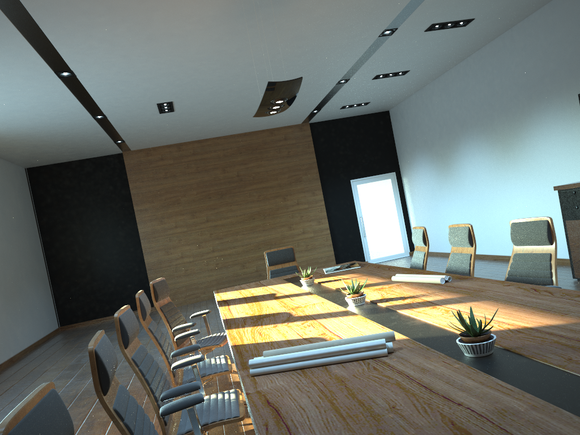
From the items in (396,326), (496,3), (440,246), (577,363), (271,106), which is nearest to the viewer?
(577,363)

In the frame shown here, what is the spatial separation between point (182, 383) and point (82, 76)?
4411 mm

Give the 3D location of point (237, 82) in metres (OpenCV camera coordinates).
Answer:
(-0.82, -2.46, 7.83)

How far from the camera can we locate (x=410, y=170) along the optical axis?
1212 centimetres

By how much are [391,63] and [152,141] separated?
536 cm

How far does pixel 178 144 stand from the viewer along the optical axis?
11.6 metres

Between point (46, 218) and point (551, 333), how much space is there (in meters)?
11.3

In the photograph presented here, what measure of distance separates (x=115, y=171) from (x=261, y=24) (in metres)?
6.84

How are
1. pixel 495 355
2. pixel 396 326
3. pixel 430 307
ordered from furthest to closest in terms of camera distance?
pixel 430 307
pixel 396 326
pixel 495 355

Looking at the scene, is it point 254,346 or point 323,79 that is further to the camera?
point 323,79

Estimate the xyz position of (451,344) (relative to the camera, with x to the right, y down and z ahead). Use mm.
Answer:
(679, 438, 2115)

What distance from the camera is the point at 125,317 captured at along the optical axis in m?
2.86

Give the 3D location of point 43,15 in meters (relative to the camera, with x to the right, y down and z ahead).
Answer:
(-2.25, -2.06, 4.59)

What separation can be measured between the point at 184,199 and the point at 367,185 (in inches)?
178

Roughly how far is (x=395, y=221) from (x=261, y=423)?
11463 mm

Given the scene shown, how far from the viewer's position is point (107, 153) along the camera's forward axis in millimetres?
11286

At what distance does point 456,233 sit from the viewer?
4522mm

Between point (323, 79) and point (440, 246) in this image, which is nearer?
point (323, 79)

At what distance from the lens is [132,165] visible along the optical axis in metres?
11.4

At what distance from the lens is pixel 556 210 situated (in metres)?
7.55

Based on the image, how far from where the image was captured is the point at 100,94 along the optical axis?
7.13m

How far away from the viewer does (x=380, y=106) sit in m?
12.0

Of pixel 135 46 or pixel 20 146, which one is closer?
pixel 135 46
